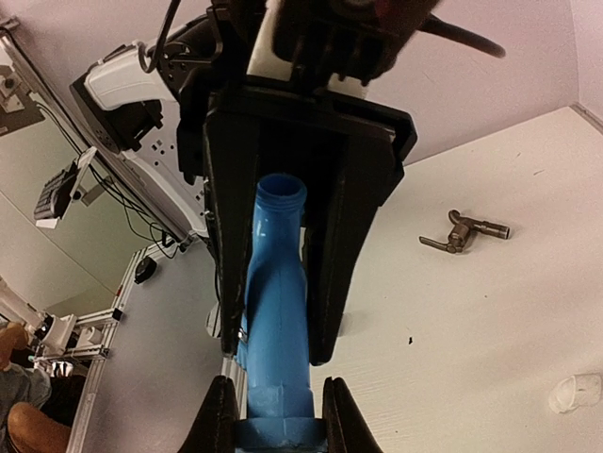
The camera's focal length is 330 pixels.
depth of the spot at pixel (122, 314)
Give it in cm. 79.6 cm
is the spot at pixel (167, 313) closer than 200 cm to the camera yes
Give me the depth of the spot at pixel (393, 370). Give it in cm. 38.4 cm
How far away does the spot at pixel (103, 92) sit from the point where this was shot in cm? 30.4 cm
So how far away from us is the spot at pixel (130, 249) in this picture in cm? 150.0 cm
how far away is the spot at pixel (58, 19) from the camera in this shot
Give it in cm. 44.2 cm
